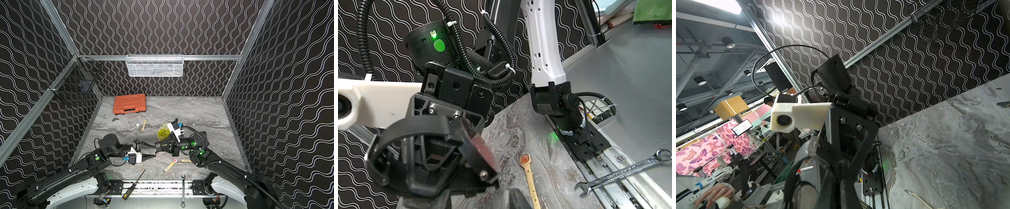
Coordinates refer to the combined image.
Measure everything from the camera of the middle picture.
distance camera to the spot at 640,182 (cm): 34
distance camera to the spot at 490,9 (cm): 29
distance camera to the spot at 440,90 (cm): 14
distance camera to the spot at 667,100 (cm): 41
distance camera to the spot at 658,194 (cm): 31
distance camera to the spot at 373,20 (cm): 53
